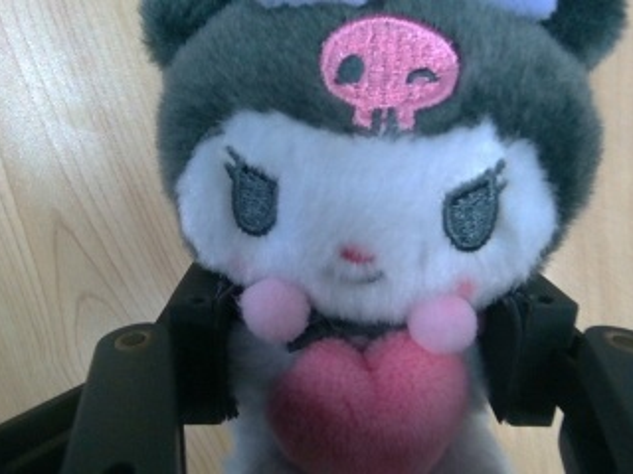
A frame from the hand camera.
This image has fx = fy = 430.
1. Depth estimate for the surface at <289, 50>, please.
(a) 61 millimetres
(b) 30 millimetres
a
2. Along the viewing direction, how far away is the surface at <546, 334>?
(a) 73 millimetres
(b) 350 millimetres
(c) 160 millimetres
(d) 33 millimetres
a
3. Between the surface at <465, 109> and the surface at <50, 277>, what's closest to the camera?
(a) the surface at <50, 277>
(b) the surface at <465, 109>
b
